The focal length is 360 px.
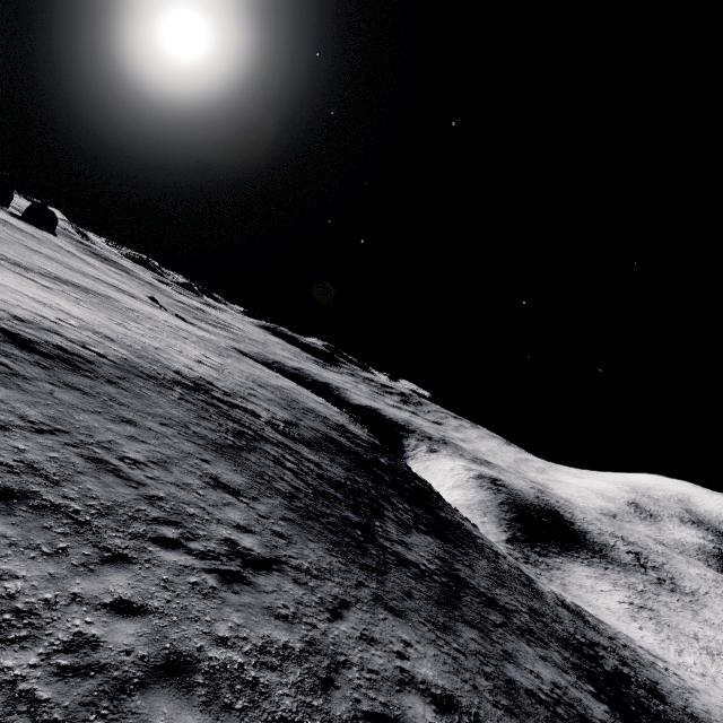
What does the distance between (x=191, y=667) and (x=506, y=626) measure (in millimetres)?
16028

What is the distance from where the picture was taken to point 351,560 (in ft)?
40.1

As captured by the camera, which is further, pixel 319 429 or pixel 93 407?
pixel 319 429

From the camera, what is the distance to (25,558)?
5461 millimetres

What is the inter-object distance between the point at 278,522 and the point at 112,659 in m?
6.49

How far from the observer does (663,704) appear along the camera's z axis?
20.6 meters

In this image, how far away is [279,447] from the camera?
57.9 ft

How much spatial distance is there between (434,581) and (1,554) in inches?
575

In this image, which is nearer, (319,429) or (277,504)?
(277,504)

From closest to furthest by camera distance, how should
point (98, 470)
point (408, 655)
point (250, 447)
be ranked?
point (98, 470) → point (408, 655) → point (250, 447)

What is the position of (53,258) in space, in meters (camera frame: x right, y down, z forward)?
(-35.15, -11.80, 41.28)

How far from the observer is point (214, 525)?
9102 millimetres

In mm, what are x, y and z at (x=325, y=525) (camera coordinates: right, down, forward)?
(-1310, 6049, 13305)

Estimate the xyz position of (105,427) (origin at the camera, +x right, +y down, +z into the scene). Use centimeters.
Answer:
(-720, 186, 1017)

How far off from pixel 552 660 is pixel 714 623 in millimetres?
79432

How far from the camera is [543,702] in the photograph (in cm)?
1229

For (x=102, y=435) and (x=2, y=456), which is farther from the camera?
(x=102, y=435)

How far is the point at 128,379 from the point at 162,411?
2427 mm

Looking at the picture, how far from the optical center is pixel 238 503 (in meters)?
10.9

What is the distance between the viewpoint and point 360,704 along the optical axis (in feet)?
23.0

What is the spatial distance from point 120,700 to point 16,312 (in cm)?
1596

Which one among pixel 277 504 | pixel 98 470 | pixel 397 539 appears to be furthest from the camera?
pixel 397 539

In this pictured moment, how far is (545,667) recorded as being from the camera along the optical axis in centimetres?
1516
